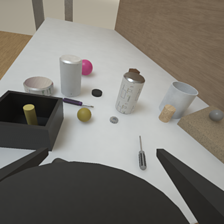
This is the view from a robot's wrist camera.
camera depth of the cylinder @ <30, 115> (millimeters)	284
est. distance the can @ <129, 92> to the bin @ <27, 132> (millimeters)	266
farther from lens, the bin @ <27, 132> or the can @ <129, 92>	can
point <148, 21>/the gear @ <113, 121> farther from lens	point <148, 21>
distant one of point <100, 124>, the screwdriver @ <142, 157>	point <100, 124>
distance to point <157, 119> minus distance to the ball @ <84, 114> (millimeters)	103
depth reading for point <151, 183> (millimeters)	277
